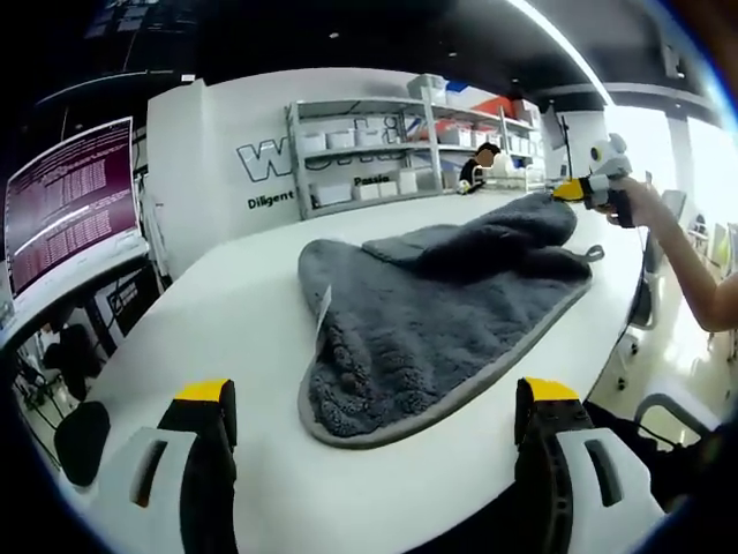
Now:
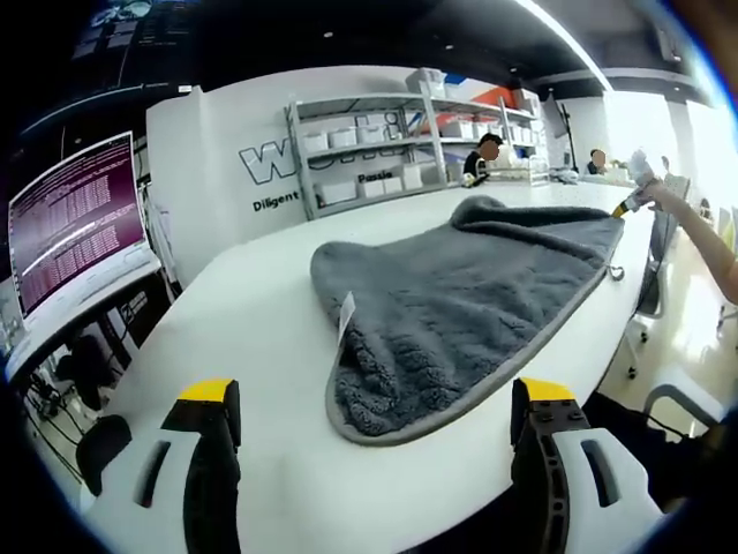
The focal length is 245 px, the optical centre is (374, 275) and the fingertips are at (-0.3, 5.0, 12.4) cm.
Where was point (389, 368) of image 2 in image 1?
[366, 368]
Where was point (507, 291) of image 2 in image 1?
[494, 294]
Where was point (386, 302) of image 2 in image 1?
[370, 301]
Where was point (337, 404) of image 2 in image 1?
[309, 401]
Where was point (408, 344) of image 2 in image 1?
[388, 344]
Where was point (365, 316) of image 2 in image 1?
[346, 313]
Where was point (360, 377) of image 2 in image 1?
[335, 375]
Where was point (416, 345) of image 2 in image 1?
[396, 345]
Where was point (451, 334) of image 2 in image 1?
[433, 335]
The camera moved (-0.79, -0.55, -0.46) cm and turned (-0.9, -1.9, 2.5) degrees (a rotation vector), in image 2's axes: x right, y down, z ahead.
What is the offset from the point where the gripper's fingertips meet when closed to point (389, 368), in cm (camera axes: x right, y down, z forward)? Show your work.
In image 1: (366, 368)
Lens distortion: too large to triangulate
Depth ≈ 14.7 cm
Right of the camera ≈ 0.9 cm
Down from the camera ≈ 5.9 cm
From the fingertips = (right, down, depth) − fingertips = (0.9, 5.9, 14.7) − (-0.3, 5.0, 12.4) = (1.2, 0.9, 2.3) cm
Between the fingers? no
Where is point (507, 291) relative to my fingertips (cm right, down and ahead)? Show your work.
In image 1: (494, 294)
Lens distortion: too large to triangulate
Depth ≈ 21.4 cm
Right of the camera ≈ 13.1 cm
Down from the camera ≈ 1.5 cm
From the fingertips = (right, down, depth) − fingertips = (13.1, 1.5, 21.4) − (-0.3, 5.0, 12.4) = (13.4, -3.5, 9.0) cm
Between the fingers? no
